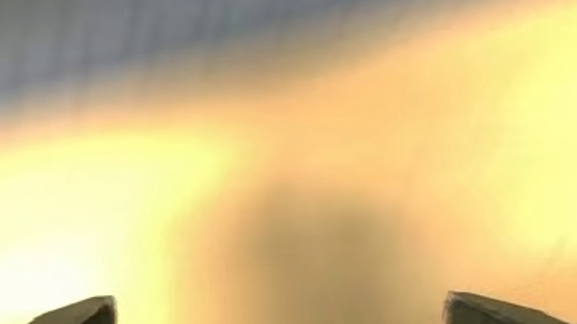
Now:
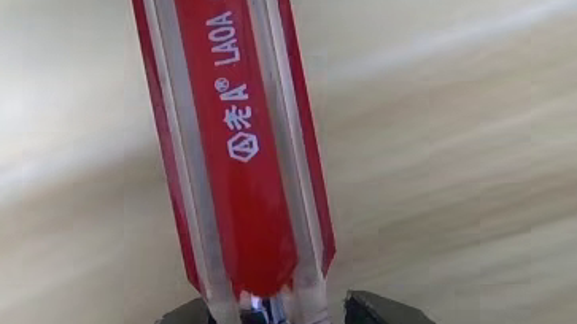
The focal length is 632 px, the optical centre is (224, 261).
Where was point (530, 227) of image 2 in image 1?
out of view
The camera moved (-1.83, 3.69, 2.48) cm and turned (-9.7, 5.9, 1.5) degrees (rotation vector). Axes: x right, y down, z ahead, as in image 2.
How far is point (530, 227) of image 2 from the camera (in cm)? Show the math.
In image 1: out of view, so can't triangulate
Depth by eye ≈ 16.3 cm
